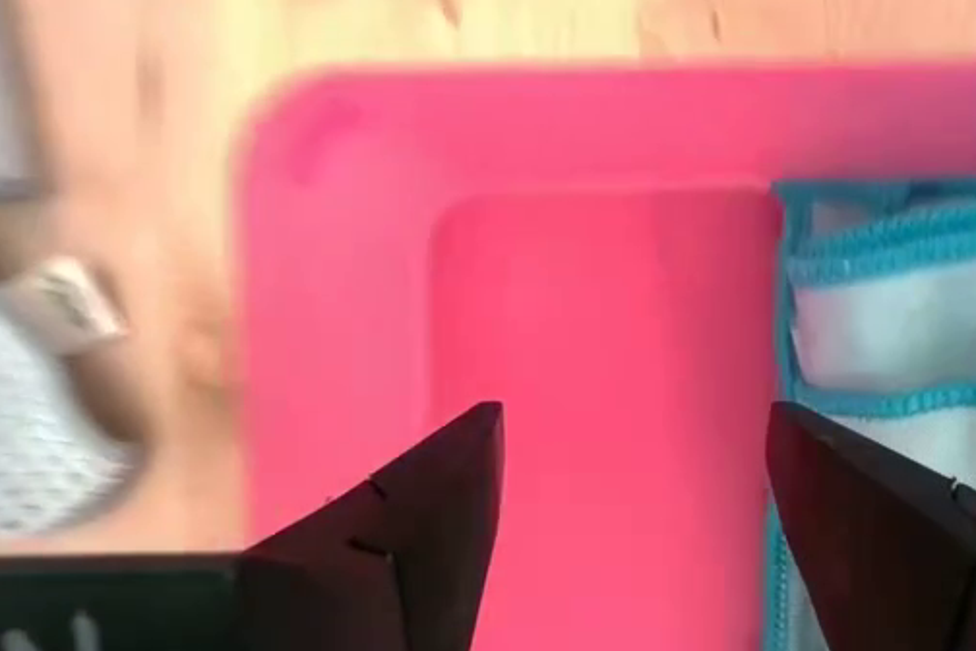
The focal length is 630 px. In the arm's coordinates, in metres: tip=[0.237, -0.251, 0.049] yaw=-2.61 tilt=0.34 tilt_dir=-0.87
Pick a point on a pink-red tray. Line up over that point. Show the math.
Pink-red tray: pixel (589, 365)
Where the gripper would land: (626, 396)
Offset right in the image ≈ -0.010 m
Offset up in the image ≈ 0.008 m
Image right, in the arm's axes = (cos(yaw), sin(yaw)) = (cos(-2.61), sin(-2.61)) = (-0.862, -0.507)
Image up, in the arm's axes = (-sin(yaw), cos(yaw)) = (0.507, -0.862)
Move = offset right * image right + offset up * image up = -0.010 * (-0.862, -0.507) + 0.008 * (0.507, -0.862) = (0.013, -0.002) m
Target = tip + move = (0.237, -0.251) + (0.013, -0.002) = (0.250, -0.253) m
Distance to move = sqrt(0.013^2 + (-0.002)^2) = 0.013 m
Already lined up (within 0.02 m)? 0.013 < 0.02, so yes
